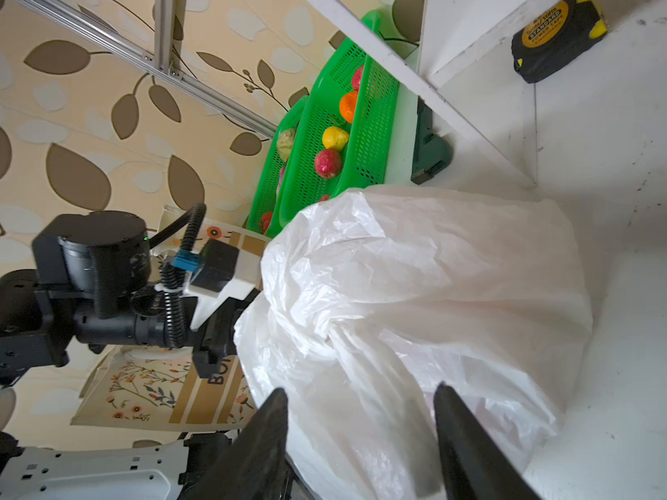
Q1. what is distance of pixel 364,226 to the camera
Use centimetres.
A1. Its depth is about 15.8 centimetres.

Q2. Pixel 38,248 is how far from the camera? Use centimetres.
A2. 24.7 centimetres, roughly.

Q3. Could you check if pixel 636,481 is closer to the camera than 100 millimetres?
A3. nope

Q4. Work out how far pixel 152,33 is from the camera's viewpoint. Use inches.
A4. 27.8 inches, roughly.

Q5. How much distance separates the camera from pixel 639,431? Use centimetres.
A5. About 15.8 centimetres from the camera.

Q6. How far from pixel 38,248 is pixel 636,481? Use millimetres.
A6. About 444 millimetres, straight-line.

